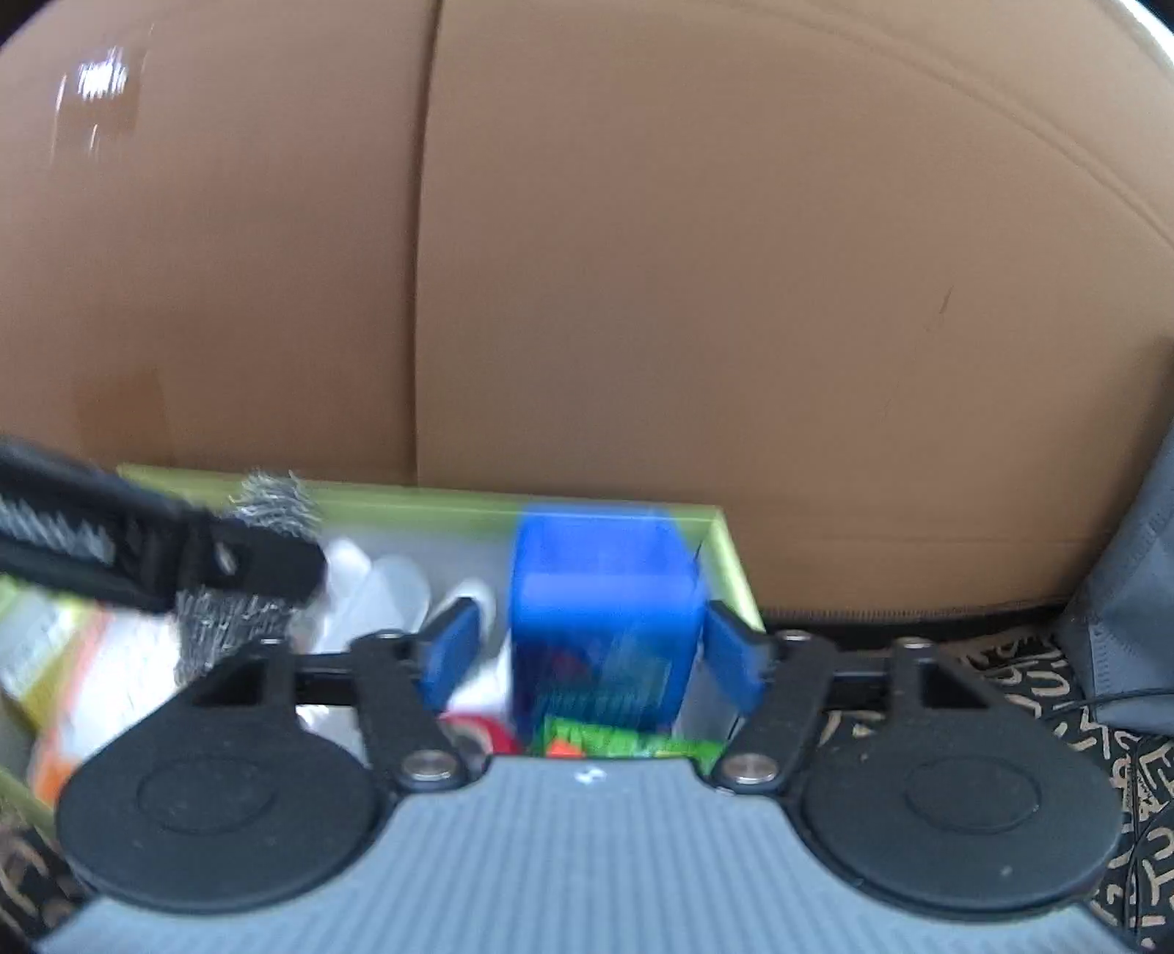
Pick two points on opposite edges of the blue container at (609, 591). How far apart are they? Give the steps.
Real size: about 4.2 cm
Edges: (510, 623), (702, 616)
Size in the image = sqrt((702 - 510)^2 + (623 - 616)^2) = 192 px
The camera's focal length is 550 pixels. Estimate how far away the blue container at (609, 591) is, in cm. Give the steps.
Depth = focal length * real size / size in the image = 550 * 4.2 / 192 = 12.0 cm
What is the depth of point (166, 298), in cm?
17.3
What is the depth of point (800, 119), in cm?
15.7
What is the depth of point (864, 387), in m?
0.205
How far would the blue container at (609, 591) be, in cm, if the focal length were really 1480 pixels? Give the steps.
Depth = focal length * real size / size in the image = 1480 * 4.2 / 192 = 32.4 cm
